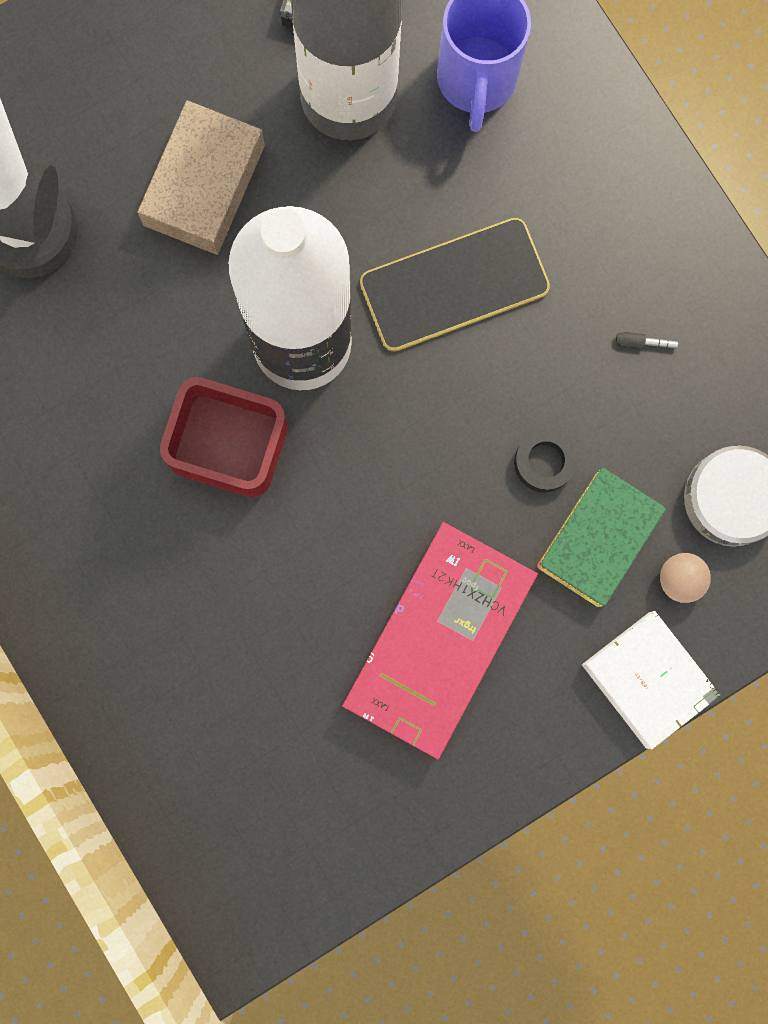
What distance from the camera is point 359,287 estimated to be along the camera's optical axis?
1.276 metres

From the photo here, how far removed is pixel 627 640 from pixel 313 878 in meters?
0.335

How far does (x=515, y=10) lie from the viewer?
122.5cm

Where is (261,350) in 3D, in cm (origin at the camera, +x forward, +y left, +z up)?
(115.9, 10.0, 13.1)

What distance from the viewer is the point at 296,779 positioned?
1222 millimetres

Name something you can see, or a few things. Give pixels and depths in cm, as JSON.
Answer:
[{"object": "plug", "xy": [642, 340], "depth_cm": 126.2}]

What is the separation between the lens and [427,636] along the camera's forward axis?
1203 mm

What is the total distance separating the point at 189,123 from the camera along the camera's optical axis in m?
1.252

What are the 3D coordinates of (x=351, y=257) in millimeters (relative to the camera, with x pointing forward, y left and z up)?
(1280, 29, 229)

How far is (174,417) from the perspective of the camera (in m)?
1.206

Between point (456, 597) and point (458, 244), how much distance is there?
0.319 meters

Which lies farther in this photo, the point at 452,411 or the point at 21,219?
the point at 452,411

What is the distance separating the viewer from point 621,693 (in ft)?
3.966

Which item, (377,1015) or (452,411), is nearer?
(452,411)

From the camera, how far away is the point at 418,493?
125.4cm

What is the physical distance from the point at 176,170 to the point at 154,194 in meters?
0.029

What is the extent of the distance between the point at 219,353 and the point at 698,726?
1.142 meters

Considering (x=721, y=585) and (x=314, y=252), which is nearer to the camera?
(x=314, y=252)
